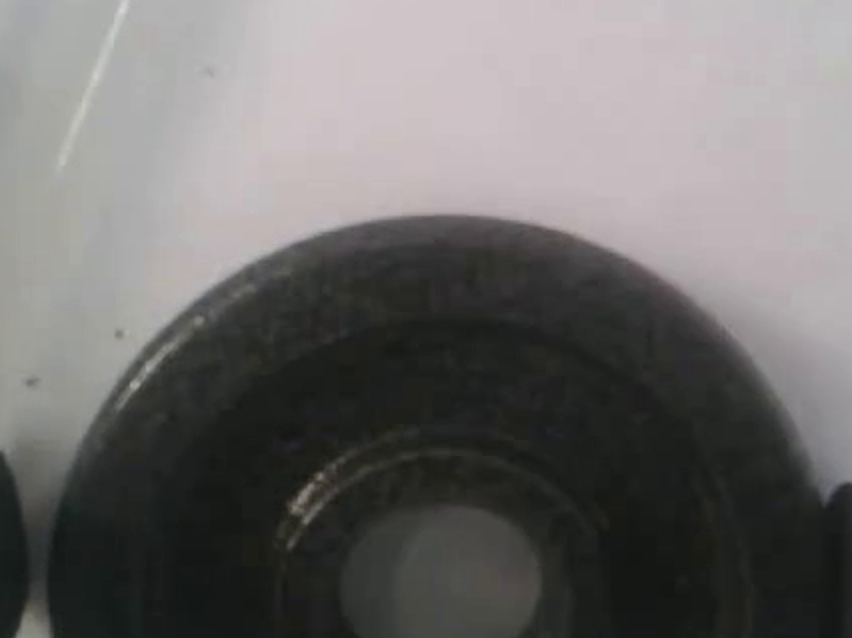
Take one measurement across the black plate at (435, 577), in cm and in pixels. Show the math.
Actual size: about 7.8 cm
Edge pixels: (57, 536), (819, 536)
Size in pixels = 819 - 57 = 762 px
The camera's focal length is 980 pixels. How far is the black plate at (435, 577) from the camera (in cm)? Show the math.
Depth = focal length * actual size / size in pixels = 980 * 7.8 / 762 = 10.0 cm
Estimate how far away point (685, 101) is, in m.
0.107
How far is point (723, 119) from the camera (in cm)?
10.8
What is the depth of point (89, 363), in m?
0.107
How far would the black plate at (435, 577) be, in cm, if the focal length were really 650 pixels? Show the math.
Depth = focal length * actual size / size in pixels = 650 * 7.8 / 762 = 6.7 cm
